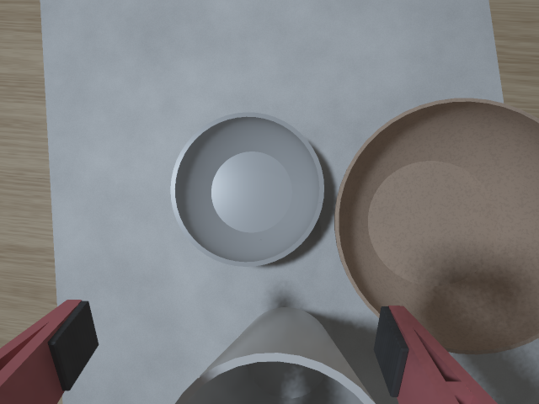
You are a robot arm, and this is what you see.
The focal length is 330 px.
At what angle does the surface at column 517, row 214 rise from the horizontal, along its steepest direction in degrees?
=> 46°
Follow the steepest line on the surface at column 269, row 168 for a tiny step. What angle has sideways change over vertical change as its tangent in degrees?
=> 90°
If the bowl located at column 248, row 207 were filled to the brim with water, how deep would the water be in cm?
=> 2.5 cm
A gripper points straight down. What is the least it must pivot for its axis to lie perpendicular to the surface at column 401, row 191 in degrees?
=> 0°
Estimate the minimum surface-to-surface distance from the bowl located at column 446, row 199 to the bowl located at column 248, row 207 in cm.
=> 1.0 cm
